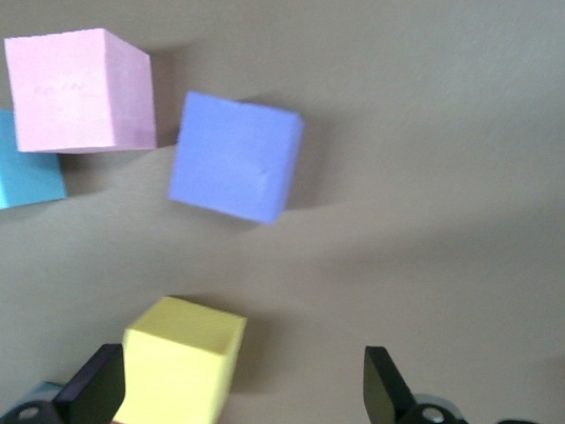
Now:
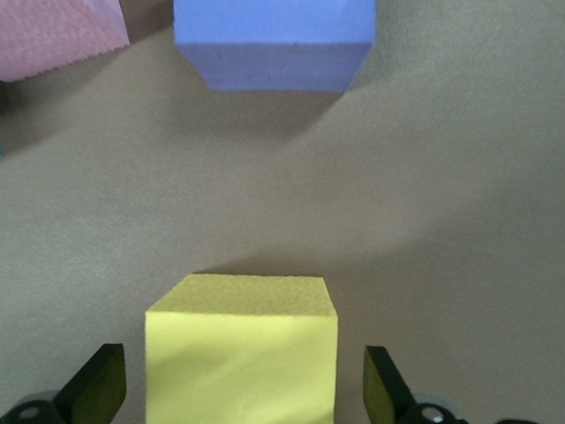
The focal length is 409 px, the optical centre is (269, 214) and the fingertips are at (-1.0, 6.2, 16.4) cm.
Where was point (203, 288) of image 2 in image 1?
[167, 313]
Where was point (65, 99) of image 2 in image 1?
[112, 171]
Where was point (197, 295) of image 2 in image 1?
[162, 319]
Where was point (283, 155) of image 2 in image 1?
[236, 239]
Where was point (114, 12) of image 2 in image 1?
[149, 132]
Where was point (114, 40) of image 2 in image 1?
[146, 147]
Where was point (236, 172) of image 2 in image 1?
[206, 242]
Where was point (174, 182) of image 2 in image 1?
[167, 238]
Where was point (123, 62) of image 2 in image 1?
[151, 157]
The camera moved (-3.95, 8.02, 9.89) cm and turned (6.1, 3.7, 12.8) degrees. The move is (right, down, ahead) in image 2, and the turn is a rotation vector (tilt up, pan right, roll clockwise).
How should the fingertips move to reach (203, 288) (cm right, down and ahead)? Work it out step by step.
Same point in image 1: (167, 313)
Lens distortion: small
Corrected for the turn = (167, 313) rotated by (-6.1, -3.7, -12.8) degrees = (165, 387)
Disparity in y = 387 - 288 = 99 px
Pixels from centre = 387 - 214 = 173 px
Depth = (focal length * move down - pixels from centre * move ahead) / disparity = (409 * 8.02 - 173 * 9.89) / 99 = (3280.18 - 1710.97) / 99 = 1569.21 / 99 = 15.9 cm
Right of the camera = (x - centre x) * depth / focal length = (203 - 269) * 15.9 / 409 = -2.6 cm
Down from the camera = (y - centre y) * depth / focal length = (288 - 214) * 15.9 / 409 = 2.9 cm
Offset = (right, down, depth) - fingertips = (-2.6, 2.9, 15.9) - (-1.0, 6.2, 16.4) = (-1.6, -3.3, -0.5) cm
Between the fingers? no
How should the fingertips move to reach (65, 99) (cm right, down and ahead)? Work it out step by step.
Same point in image 1: (112, 171)
Lens distortion: small
Corrected for the turn = (112, 171) rotated by (-6.1, -3.7, -12.8) degrees = (80, 254)
Disparity in y = 254 - 99 = 155 px
Pixels from centre = 254 - 214 = 40 px
Depth = (focal length * move down - pixels from centre * move ahead) / disparity = (409 * 8.02 - 40 * 9.89) / 155 = (3280.18 - 395.6) / 155 = 2884.58 / 155 = 18.6 cm
Right of the camera = (x - centre x) * depth / focal length = (65 - 269) * 18.6 / 409 = -9.3 cm
Down from the camera = (y - centre y) * depth / focal length = (99 - 214) * 18.6 / 409 = -5.2 cm
Offset = (right, down, depth) - fingertips = (-9.3, -5.2, 18.6) - (-1.0, 6.2, 16.4) = (-8.3, -11.4, 2.2) cm
Between the fingers? no
